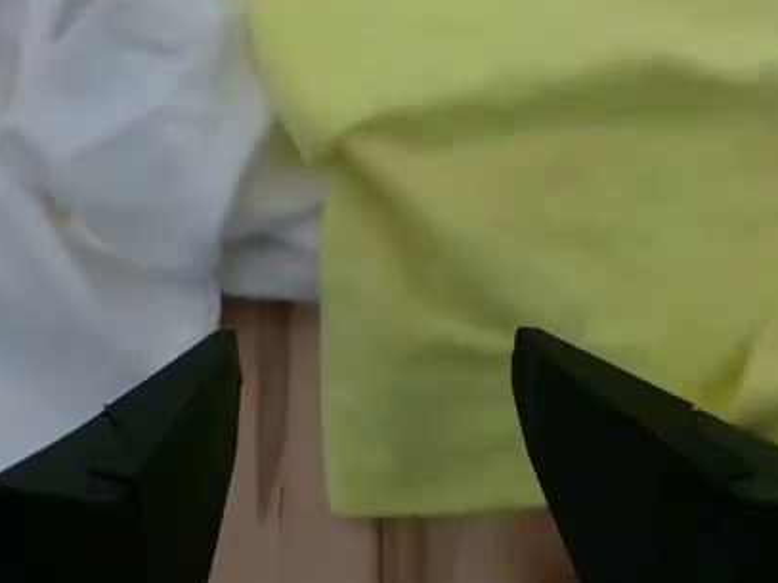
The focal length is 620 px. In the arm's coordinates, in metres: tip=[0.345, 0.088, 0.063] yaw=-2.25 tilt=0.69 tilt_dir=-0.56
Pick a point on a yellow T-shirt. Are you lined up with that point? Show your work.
Yellow T-shirt: pixel (633, 201)
Going straight down, the gripper lands at: (389, 404)
Gap right in the image ≈ 0.066 m
Gap up in the image ≈ 0.051 m
Image right, in the arm's axes = (cos(yaw), sin(yaw)) = (cos(-2.25), sin(-2.25)) = (-0.628, -0.778)
Image up, in the arm's axes = (-sin(yaw), cos(yaw)) = (0.778, -0.628)
Move = gap right × image right + gap up × image up = 0.066 × (-0.628, -0.778) + 0.051 × (0.778, -0.628) = (-0.002, -0.083) m
Target = tip + move = (0.345, 0.088) + (-0.002, -0.083) = (0.343, 0.005) m
Distance to move = √((-0.002)² + (-0.083)²) = 0.083 m
Lined up (within 0.02 m)? 0.083 ≥ 0.02, so no
